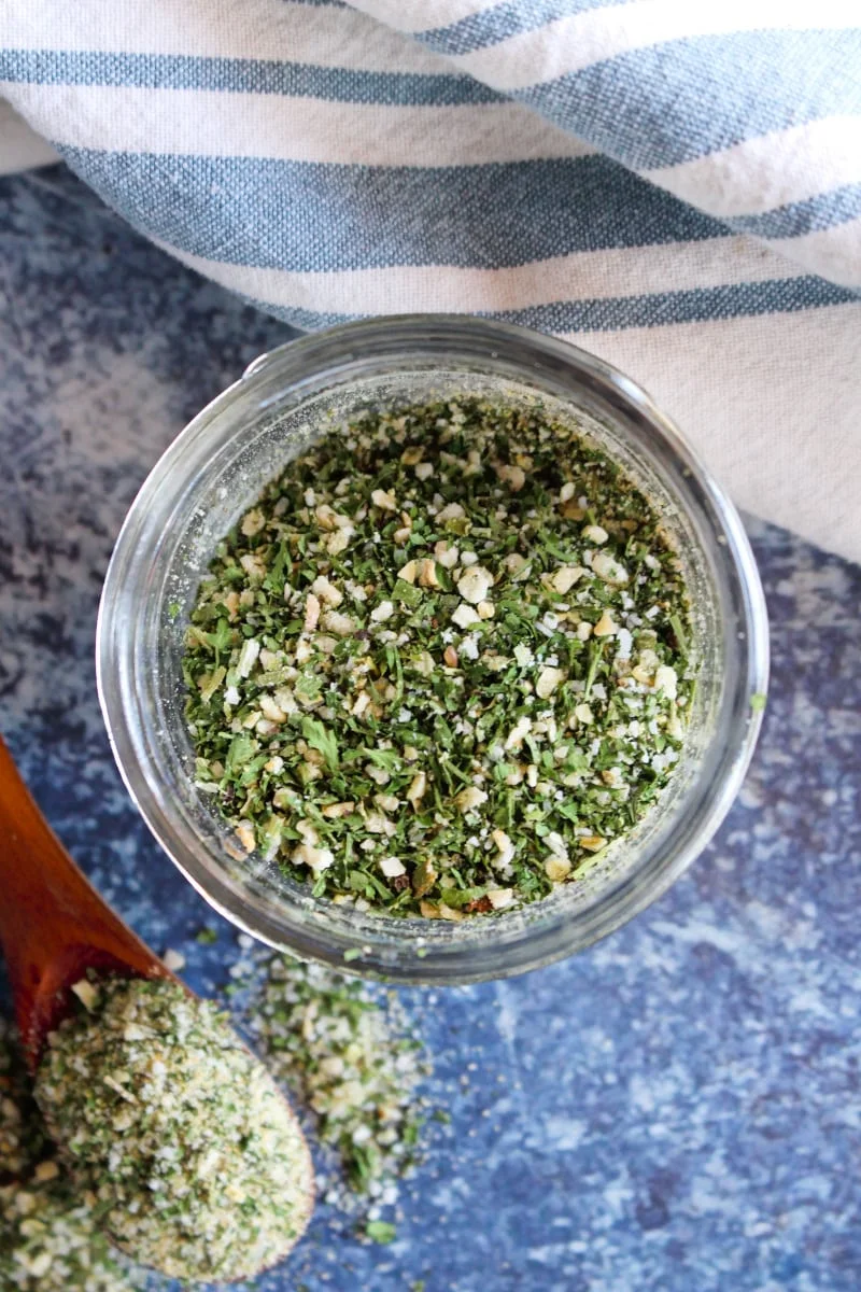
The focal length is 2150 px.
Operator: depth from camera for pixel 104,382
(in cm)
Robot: 28.9 cm.
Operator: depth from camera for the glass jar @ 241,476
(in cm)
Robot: 26.6 cm.
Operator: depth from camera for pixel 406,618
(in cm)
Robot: 25.3 cm.
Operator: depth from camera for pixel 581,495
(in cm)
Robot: 26.0 cm.
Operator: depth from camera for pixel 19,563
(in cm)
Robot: 29.1 cm.
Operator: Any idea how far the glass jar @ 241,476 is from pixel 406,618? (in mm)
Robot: 30 mm.
